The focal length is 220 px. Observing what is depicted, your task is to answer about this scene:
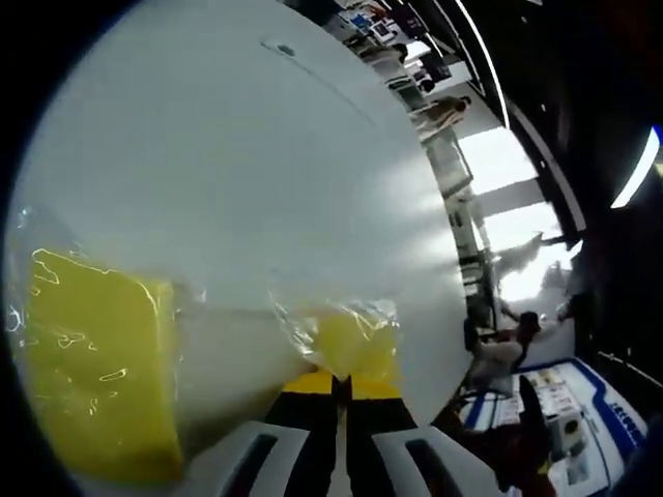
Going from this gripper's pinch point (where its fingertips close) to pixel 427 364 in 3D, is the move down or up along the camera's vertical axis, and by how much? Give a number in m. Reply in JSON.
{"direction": "down", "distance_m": 0.106}

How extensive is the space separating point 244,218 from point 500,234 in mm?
4119

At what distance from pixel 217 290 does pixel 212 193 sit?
2.46 inches

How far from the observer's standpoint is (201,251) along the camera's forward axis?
0.108 meters

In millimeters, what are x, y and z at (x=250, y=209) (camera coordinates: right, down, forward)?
(-64, -40, 138)

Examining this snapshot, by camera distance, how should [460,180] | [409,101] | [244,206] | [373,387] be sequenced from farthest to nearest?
1. [409,101]
2. [460,180]
3. [244,206]
4. [373,387]

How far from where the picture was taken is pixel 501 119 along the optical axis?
109.41 inches

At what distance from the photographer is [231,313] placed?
0.382 feet

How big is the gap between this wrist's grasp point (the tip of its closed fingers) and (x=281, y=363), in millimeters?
42

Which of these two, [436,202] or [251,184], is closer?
[251,184]

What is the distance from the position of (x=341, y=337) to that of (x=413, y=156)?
554 mm

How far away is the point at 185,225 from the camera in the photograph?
102 millimetres

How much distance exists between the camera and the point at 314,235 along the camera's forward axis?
18.1cm

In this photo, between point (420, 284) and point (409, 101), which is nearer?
point (420, 284)

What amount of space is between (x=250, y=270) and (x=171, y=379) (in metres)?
0.084

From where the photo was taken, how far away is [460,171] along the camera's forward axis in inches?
44.38

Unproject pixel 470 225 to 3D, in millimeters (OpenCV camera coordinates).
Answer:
(1181, -392, 1750)

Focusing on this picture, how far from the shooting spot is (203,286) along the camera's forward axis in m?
0.106

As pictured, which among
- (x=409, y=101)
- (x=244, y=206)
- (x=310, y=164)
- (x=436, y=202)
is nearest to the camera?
(x=244, y=206)

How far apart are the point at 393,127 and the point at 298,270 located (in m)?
0.469

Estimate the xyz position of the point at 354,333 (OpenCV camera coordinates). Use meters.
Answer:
(0.007, 0.037, 0.119)

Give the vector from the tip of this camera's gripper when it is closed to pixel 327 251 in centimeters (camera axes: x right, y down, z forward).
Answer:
(-1.0, -6.5, 6.6)

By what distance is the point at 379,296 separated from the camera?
239mm

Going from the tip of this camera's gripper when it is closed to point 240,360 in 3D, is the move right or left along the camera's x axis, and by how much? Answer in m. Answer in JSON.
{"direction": "left", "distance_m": 0.058}

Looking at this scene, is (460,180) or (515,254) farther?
(460,180)

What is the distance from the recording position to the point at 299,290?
15.9cm

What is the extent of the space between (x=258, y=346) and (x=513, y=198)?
4.370 metres
